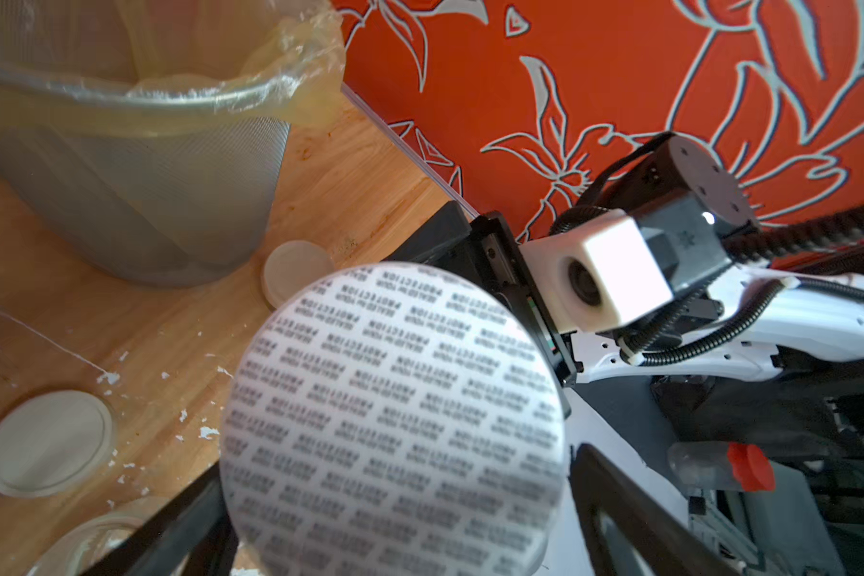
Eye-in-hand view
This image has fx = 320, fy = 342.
> if the hand moves 59 millimetres straight ahead, does it still fall short of the loose cream lid
Write 1 for yes and 0 for no.
1
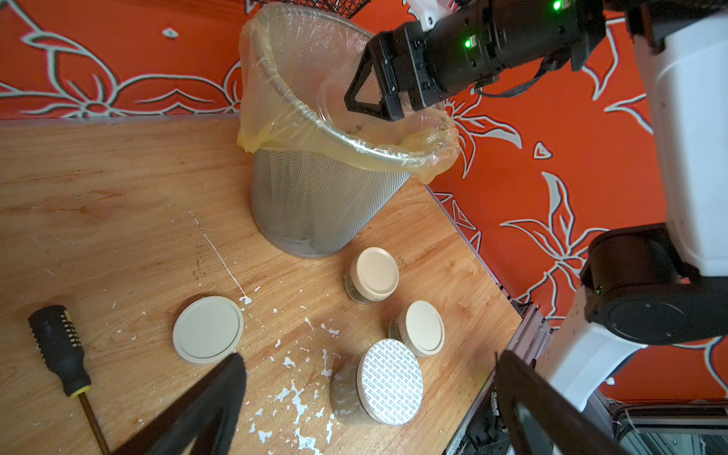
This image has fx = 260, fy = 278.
> if the hand moves 240 millimetres straight ahead, does it still fall short of the loose cream lid
Write 1 for yes and 0 for no.
0
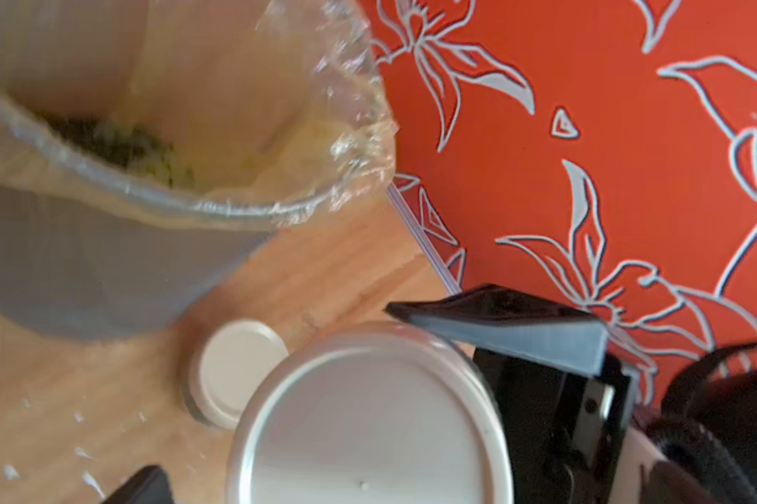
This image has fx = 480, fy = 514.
> if the hand moves 86 millimetres straight ahead, does it still fall short of the lined bin located at [80, 277]
Write 1 for yes and 0 for no.
1
